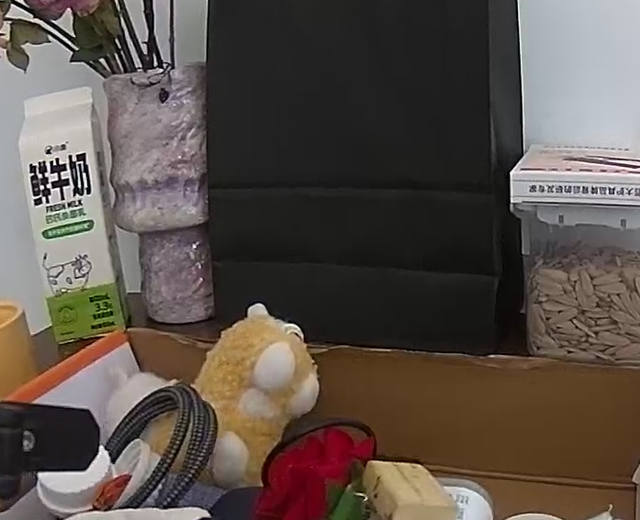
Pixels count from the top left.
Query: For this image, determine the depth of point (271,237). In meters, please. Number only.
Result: 0.578
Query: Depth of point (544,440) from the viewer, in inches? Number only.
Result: 12.7
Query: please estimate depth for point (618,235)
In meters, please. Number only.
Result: 0.436
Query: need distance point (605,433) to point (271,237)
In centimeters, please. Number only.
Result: 34.1
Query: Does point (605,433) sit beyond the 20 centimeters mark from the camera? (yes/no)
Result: yes
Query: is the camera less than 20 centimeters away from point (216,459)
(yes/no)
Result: no
